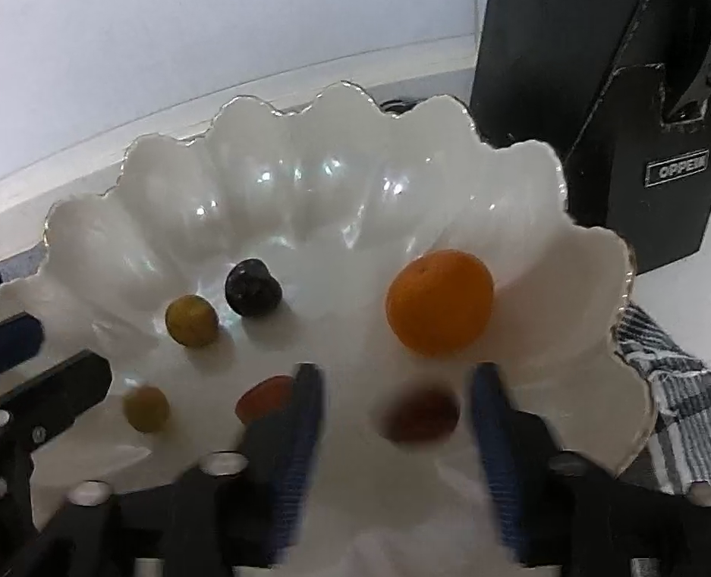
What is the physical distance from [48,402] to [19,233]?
28.1 centimetres

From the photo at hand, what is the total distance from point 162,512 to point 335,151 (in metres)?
0.218

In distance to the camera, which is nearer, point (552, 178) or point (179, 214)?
point (552, 178)

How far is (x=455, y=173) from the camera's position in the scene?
0.222m

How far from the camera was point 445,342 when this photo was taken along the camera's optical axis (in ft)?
0.623

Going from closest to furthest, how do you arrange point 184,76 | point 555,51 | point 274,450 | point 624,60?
1. point 274,450
2. point 624,60
3. point 555,51
4. point 184,76

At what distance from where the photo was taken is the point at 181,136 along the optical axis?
29.8 centimetres

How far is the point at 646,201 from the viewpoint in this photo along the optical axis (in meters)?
0.182

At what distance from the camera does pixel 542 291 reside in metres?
0.179

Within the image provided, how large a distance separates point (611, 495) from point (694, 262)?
0.218 meters

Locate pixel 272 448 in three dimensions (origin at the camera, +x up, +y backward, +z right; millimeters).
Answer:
(-30, -83, -16)

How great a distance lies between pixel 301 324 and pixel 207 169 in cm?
10.9

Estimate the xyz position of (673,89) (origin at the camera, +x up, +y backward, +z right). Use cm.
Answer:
(7.7, -14.2, 12.6)

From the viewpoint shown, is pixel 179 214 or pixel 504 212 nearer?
pixel 504 212

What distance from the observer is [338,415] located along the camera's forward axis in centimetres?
19.6

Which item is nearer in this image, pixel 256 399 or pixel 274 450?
pixel 274 450

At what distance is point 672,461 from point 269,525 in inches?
6.95

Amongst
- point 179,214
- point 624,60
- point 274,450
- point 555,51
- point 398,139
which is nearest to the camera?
point 274,450

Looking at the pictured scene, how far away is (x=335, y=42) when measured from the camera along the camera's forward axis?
0.933 feet

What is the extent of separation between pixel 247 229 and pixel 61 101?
0.578ft

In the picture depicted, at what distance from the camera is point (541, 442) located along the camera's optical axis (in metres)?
0.083

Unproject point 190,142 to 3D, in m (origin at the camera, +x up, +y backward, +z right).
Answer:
(0.084, -0.254, -0.099)

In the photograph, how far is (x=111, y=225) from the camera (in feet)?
0.790
